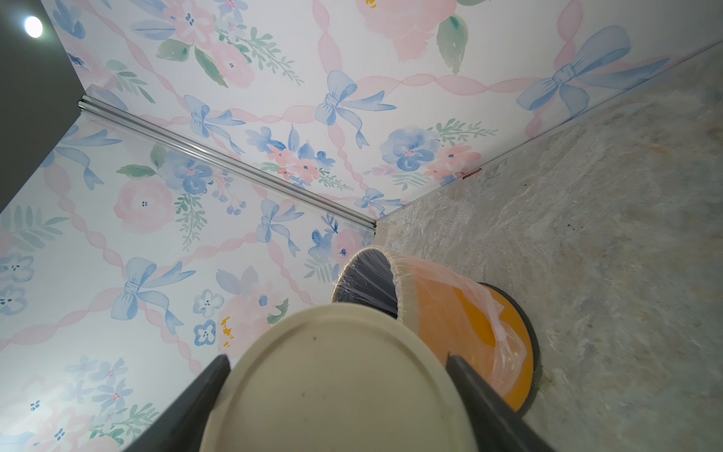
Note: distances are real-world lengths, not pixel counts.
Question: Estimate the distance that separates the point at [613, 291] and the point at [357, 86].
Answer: About 512 mm.

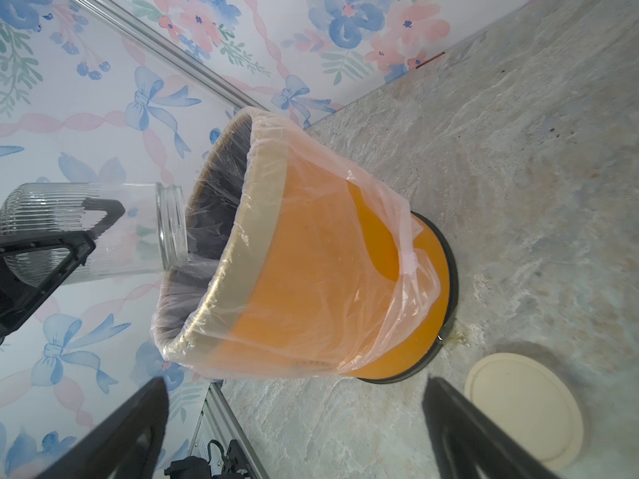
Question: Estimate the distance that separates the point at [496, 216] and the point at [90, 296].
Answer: About 755 mm.

